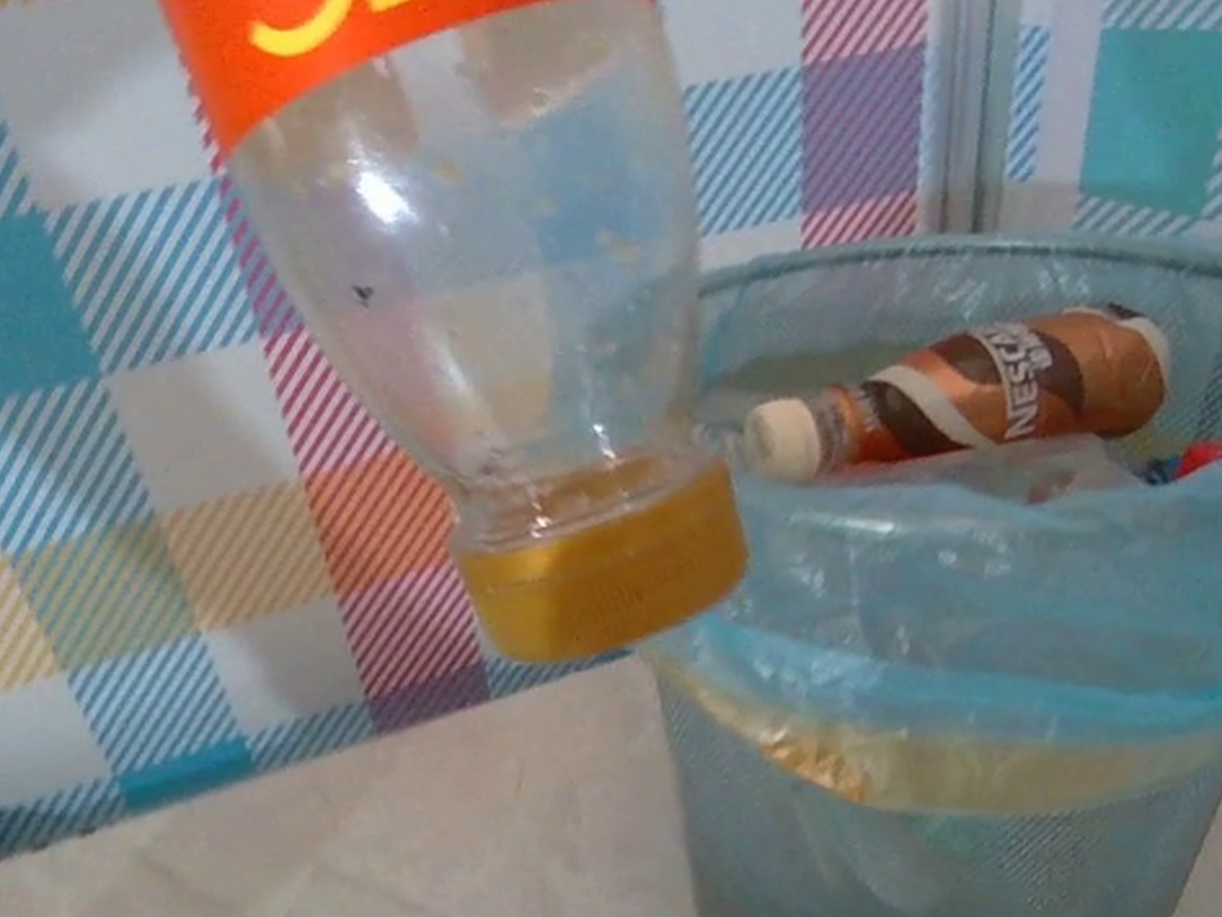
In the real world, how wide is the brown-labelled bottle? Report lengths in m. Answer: 0.046 metres
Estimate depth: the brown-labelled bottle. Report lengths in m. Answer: 0.381 metres
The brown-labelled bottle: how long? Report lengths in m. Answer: 0.168 metres
